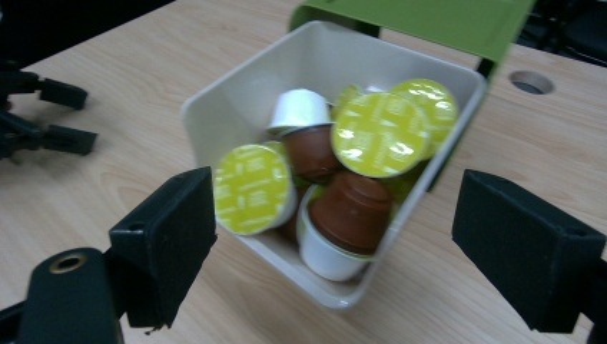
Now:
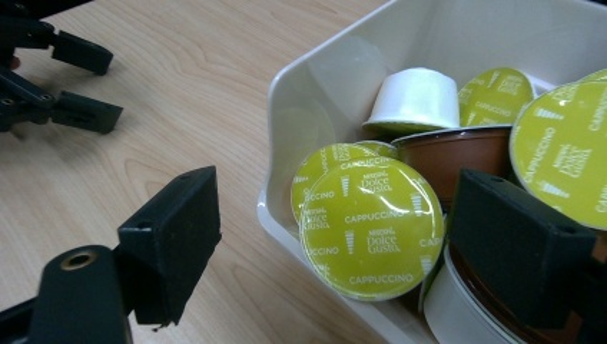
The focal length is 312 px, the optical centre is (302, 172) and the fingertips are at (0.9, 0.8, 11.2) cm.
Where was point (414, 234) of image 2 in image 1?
[274, 191]
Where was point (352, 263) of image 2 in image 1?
[242, 214]
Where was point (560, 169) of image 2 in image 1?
[357, 145]
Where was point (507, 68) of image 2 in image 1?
[353, 85]
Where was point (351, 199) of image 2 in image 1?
[242, 176]
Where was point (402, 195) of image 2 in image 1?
[269, 169]
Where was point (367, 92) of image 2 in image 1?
[267, 107]
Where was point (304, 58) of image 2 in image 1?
[213, 85]
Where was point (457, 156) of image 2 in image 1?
[308, 144]
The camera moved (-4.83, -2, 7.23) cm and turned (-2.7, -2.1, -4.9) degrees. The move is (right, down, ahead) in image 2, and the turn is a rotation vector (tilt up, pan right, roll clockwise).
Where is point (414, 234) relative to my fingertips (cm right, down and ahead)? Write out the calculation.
Match in image 1: (274, 191)
Lens distortion: small
Without the rotation = (274, 191) rotated by (2.7, 2.1, 4.9) degrees = (285, 174)
Shift in x = 285 − 414 = -129 px
Pixels from centre = 285 − 302 = -17 px
Depth = (focal length × move right − pixels from centre × move ahead) / shift = (312 × (-4.83) − (-17) × 7.23) / (-129) = (-1506.96 − (-122.91)) / (-129) = -1384.05 / (-129) = 10.7 cm
Right of the camera = (x − centre x) × depth / focal length = (414 − 302) × 10.7 / 312 = 3.8 cm
Down from the camera = (y − centre y) × depth / focal length = (234 − 172) × 10.7 / 312 = 2.1 cm
Offset = (right, down, depth) − fingertips = (3.8, 2.1, 10.7) − (0.9, 0.8, 11.2) = (2.9, 1.3, -0.5) cm
Is that point where the fingertips would close? maybe
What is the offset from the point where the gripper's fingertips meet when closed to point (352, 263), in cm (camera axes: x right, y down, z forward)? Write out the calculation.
Match in image 1: (242, 214)
Lens distortion: small
Without the rotation = (242, 214) rotated by (2.7, 2.1, 4.9) degrees = (251, 194)
Shift in x = 251 − 352 = -101 px
Pixels from centre = 251 − 302 = -51 px
Depth = (focal length × move right − pixels from centre × move ahead) / shift = (312 × (-4.83) − (-51) × 7.23) / (-101) = (-1506.96 − (-368.73)) / (-101) = -1138.23 / (-101) = 11.3 cm
Right of the camera = (x − centre x) × depth / focal length = (352 − 302) × 11.3 / 312 = 1.8 cm
Down from the camera = (y − centre y) × depth / focal length = (263 − 172) × 11.3 / 312 = 3.3 cm
Offset = (right, down, depth) − fingertips = (1.8, 3.3, 11.3) − (0.9, 0.8, 11.2) = (0.9, 2.5, 0.1) cm
Is that point where the fingertips would close? no
